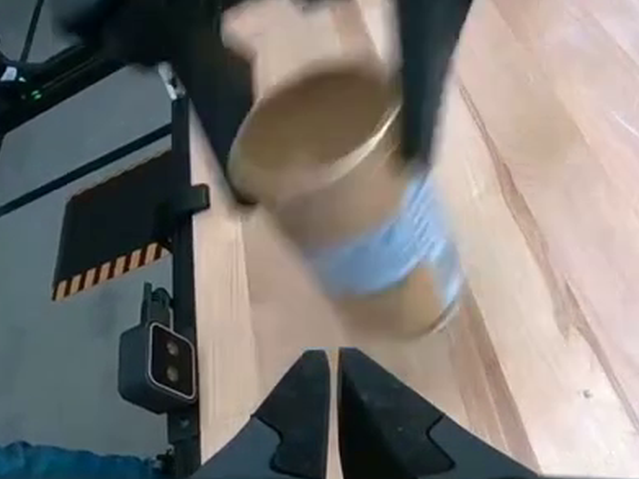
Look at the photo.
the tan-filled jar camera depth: 16.8 cm
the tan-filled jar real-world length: 10.8 cm
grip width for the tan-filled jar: 4.9 cm
